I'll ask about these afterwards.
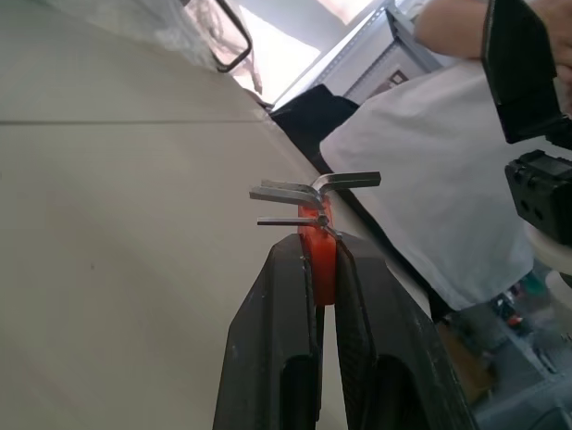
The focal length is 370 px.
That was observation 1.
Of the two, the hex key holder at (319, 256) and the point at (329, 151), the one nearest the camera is the hex key holder at (319, 256).
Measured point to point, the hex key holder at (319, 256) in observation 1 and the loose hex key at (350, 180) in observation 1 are 28 mm apart.
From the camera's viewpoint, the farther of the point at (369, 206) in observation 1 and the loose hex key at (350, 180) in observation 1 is the point at (369, 206) in observation 1.
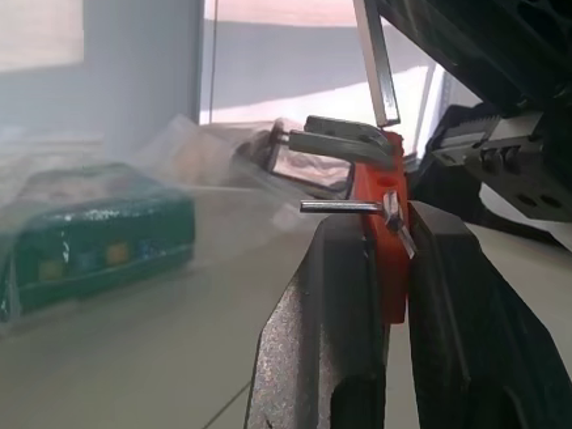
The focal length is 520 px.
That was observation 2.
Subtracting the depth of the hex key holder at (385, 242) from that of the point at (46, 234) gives 318 mm.
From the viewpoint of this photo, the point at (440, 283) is 70 mm away.
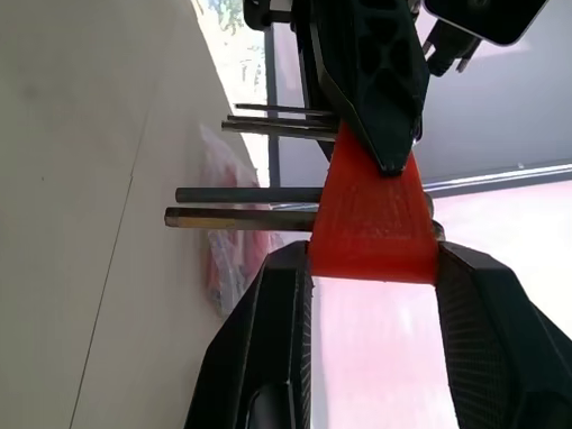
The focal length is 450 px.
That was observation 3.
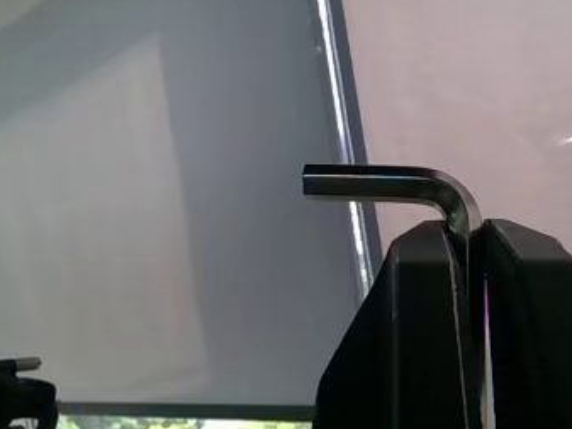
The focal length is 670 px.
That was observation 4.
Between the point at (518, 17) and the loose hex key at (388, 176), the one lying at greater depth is the point at (518, 17).
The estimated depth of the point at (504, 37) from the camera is 698 mm.
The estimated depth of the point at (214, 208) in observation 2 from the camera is 530 mm.
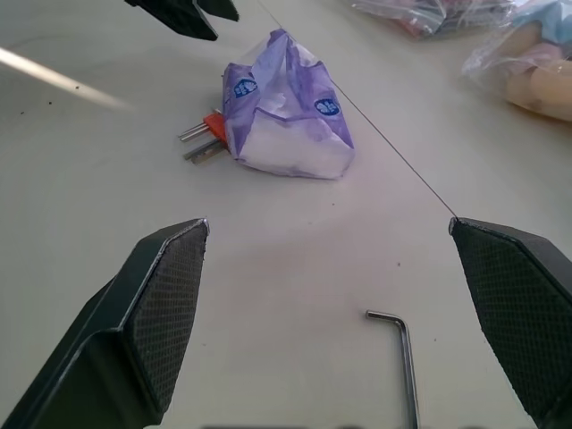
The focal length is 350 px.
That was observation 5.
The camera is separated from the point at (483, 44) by 407 mm.
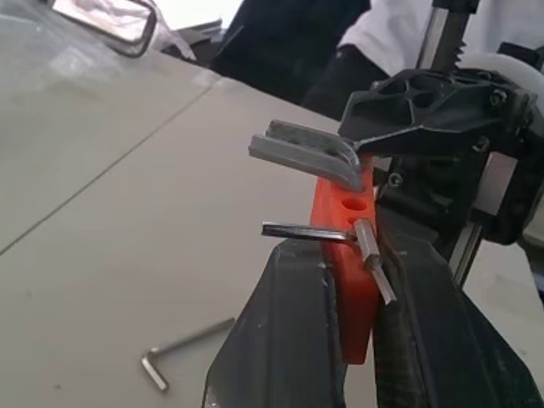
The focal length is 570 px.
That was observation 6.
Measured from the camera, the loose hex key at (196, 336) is 324 mm away.
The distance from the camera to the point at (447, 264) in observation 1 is 598 mm.
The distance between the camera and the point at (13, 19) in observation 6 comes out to 485 mm.
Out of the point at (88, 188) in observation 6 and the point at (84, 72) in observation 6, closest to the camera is the point at (88, 188) in observation 6.
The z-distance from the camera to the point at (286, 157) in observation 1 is 550 mm.
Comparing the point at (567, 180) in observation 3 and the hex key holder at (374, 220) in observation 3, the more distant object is the point at (567, 180) in observation 3.
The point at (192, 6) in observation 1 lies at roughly 527 mm from the camera.
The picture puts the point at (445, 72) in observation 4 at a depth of 744 mm.
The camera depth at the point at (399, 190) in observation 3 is 103 mm.
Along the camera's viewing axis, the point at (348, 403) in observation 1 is 72 mm out.
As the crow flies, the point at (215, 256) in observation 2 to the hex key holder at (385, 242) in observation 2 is 453 mm.
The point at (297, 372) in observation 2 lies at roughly 63 mm from the camera.
